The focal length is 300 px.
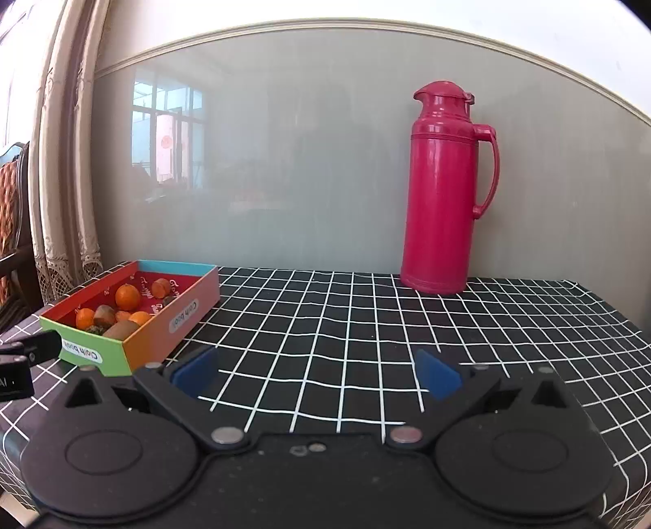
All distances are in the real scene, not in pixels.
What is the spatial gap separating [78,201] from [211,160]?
377mm

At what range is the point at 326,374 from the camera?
307mm

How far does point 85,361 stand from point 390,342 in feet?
1.20

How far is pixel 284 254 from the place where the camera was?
64.6 centimetres

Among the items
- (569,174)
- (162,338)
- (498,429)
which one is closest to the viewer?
(498,429)

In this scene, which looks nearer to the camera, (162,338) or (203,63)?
(162,338)

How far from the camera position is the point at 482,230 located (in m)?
0.58

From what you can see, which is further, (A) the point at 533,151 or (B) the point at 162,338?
(A) the point at 533,151

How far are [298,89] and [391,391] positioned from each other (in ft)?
1.85

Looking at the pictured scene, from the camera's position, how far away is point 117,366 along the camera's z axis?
0.24m

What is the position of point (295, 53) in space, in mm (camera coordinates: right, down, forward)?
(-47, -465, 504)

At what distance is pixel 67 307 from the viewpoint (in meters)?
0.30

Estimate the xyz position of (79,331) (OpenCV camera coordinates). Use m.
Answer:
(-0.243, 0.056, 0.235)

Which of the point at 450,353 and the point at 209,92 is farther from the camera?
the point at 209,92

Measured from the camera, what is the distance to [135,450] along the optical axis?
0.148ft

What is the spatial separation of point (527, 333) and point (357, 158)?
443 mm

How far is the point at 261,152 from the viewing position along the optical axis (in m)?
0.58

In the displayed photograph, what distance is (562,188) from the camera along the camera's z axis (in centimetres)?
51.7

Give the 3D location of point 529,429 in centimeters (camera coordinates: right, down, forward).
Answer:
(4.8, 3.5, 5.0)

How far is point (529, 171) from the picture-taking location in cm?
52.1

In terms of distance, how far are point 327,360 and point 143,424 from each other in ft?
0.94

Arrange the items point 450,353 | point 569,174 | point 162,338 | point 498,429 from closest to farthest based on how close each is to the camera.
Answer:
point 498,429 → point 162,338 → point 450,353 → point 569,174

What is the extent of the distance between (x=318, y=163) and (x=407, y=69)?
0.28 metres
